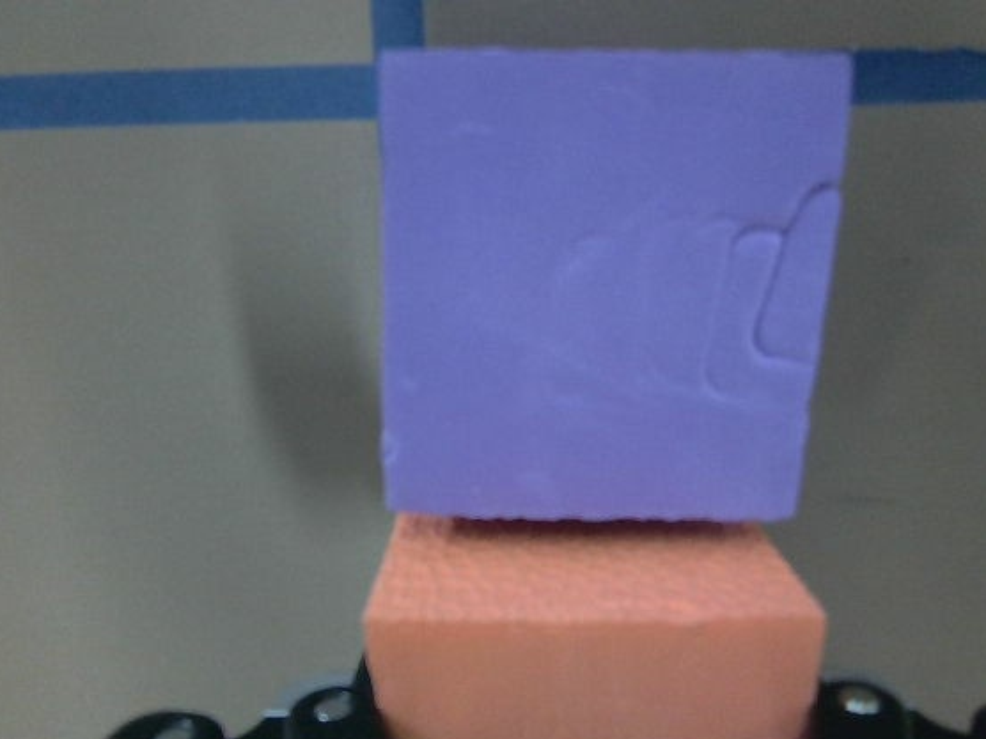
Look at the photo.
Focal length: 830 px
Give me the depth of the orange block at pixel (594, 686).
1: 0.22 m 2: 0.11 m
2
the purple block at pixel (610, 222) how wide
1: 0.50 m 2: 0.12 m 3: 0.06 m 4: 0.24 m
3
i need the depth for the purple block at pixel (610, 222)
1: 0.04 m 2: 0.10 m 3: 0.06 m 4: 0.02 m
2
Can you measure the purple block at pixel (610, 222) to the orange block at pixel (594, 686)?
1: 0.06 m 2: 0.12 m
1
